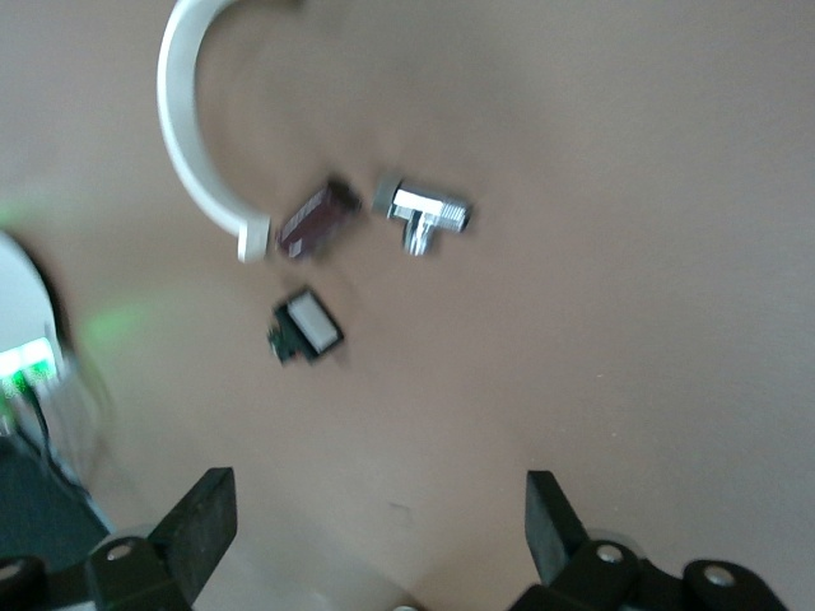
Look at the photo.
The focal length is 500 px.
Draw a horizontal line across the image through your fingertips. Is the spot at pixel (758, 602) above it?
no
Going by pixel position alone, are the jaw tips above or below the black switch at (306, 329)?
below
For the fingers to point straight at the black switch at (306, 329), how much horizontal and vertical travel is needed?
left 0.066 metres, then up 0.032 metres
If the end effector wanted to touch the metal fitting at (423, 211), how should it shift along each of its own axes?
right 0.017 metres, then up 0.109 metres, then forward 0.141 metres
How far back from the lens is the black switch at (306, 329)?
approximately 0.356 metres
